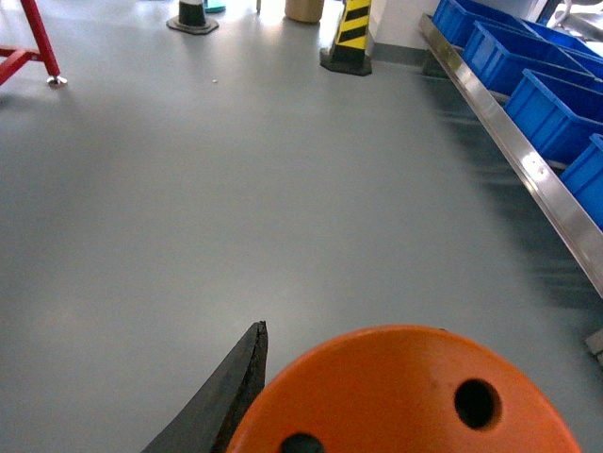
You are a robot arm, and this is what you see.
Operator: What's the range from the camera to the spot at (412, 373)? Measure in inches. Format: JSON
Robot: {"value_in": 2.9}
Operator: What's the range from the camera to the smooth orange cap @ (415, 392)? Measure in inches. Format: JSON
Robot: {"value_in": 2.8}
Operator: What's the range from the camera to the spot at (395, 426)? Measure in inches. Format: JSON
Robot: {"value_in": 2.8}
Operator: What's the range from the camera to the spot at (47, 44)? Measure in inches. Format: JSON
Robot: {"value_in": 66.2}
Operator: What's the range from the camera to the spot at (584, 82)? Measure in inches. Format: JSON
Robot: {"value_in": 66.6}
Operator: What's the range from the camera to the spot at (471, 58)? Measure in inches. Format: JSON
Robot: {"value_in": 70.0}
